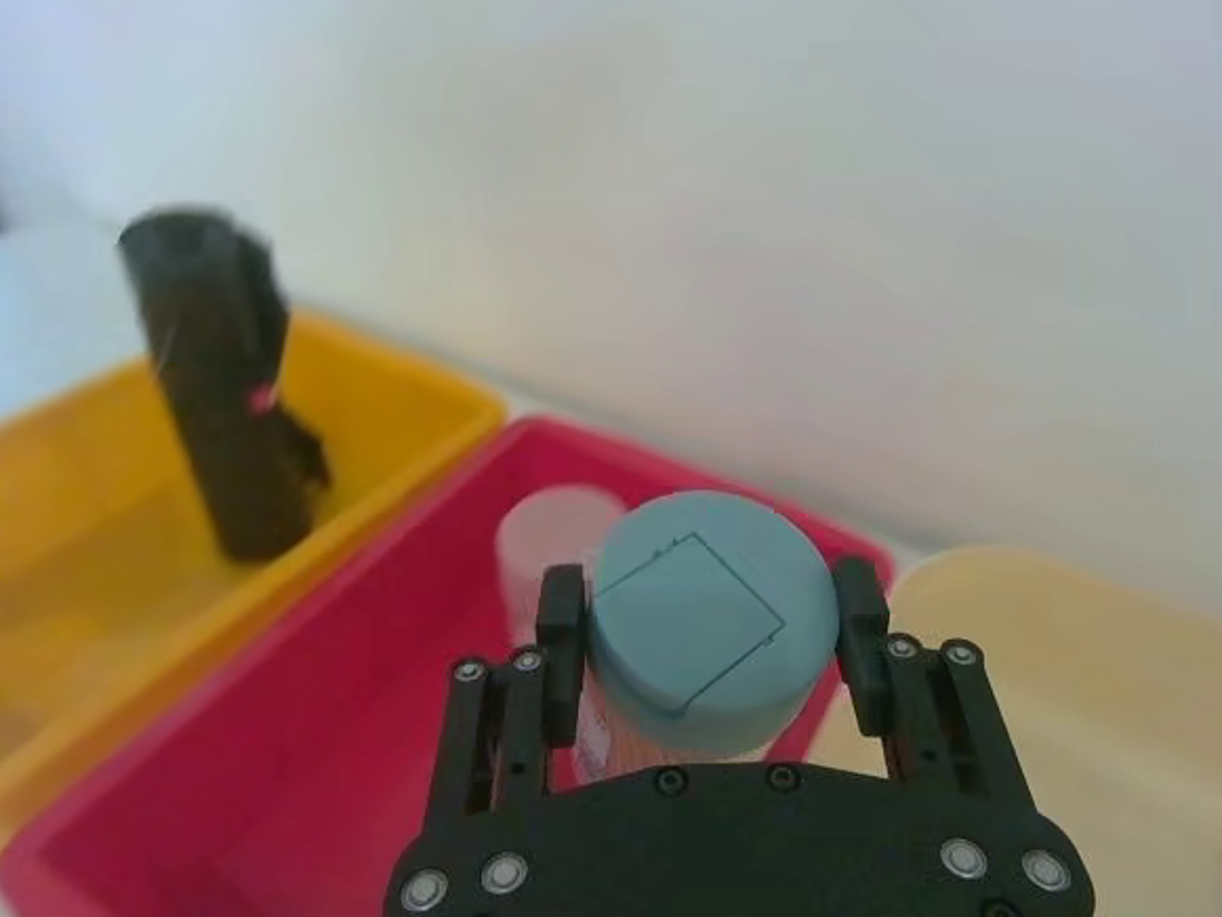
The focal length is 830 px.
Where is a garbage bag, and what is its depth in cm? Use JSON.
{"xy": [221, 402], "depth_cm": 33.5}
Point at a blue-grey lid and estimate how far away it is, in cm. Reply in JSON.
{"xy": [693, 625], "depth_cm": 15.7}
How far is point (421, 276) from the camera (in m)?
0.517
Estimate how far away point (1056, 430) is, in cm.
37.0
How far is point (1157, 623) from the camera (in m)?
0.305
